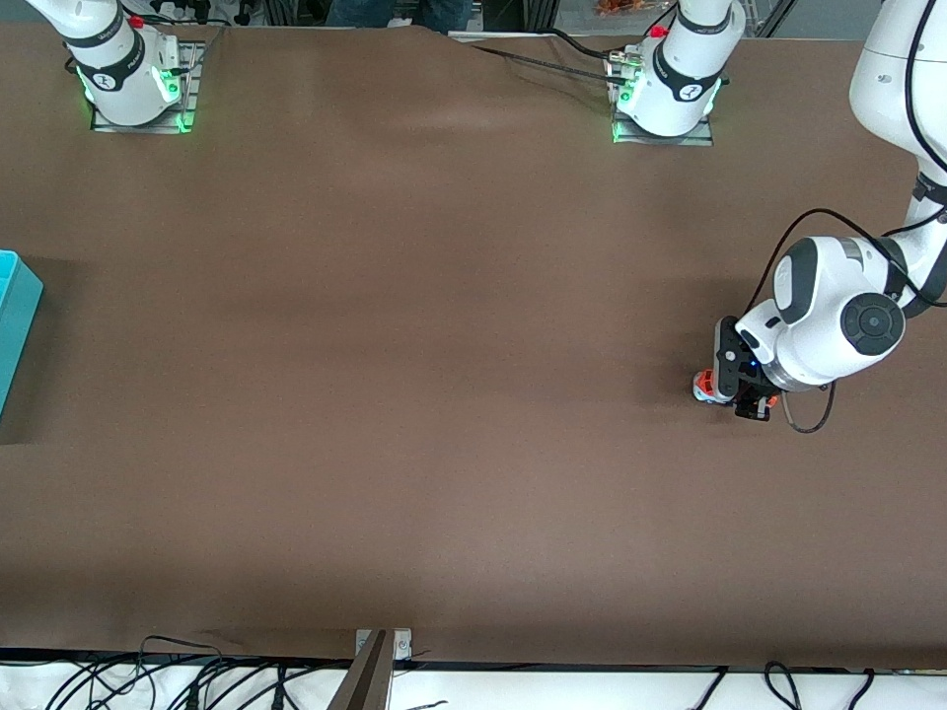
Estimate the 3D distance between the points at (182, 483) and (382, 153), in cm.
69.3
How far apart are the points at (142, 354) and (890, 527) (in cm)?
125.1
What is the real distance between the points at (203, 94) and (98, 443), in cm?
70.8
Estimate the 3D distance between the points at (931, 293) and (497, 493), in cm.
61.4
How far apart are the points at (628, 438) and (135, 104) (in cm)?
107.8
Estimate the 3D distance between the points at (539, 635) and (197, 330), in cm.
74.1
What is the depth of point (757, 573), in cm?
99.5
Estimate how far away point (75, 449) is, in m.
1.053
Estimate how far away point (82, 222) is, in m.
1.189
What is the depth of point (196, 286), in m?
1.148
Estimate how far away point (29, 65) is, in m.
1.301
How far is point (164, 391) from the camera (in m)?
1.085
